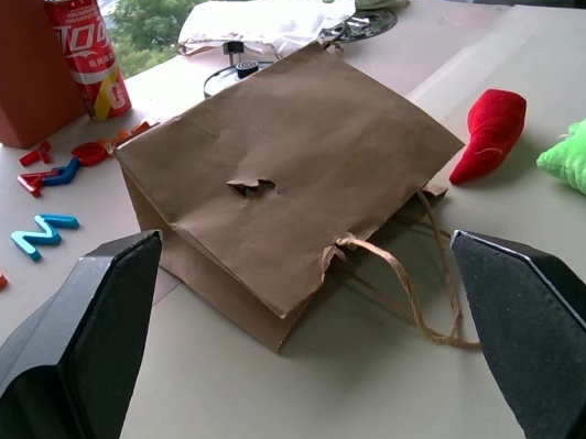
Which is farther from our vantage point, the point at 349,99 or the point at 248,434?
the point at 349,99

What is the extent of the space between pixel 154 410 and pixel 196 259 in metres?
0.093

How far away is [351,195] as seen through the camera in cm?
27.2

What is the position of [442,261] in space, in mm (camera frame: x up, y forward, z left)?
(-29, 302, -102)

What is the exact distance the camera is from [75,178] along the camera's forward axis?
0.449 metres

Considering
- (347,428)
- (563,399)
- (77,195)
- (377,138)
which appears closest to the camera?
(563,399)

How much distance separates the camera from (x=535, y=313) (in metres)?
0.075

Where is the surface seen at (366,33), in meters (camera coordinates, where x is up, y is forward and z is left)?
(0.287, 0.677, -0.112)

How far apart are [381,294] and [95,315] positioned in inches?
9.51

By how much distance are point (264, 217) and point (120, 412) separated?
0.186 m

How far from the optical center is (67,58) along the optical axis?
1.612 ft

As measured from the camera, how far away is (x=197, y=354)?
269mm

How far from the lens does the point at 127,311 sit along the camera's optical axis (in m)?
0.077

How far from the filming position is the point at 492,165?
1.181 feet

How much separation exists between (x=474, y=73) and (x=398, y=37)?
16.7 cm

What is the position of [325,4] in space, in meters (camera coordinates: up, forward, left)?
(0.322, 0.655, -0.048)

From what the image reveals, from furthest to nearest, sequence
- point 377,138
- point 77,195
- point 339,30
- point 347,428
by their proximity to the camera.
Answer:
point 339,30 > point 77,195 > point 377,138 > point 347,428

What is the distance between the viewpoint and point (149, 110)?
1.807ft

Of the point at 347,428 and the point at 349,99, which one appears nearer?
the point at 347,428

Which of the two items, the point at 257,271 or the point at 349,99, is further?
the point at 349,99

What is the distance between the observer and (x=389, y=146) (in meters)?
0.298

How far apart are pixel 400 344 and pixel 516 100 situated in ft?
0.819

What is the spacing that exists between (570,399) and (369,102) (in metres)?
0.278
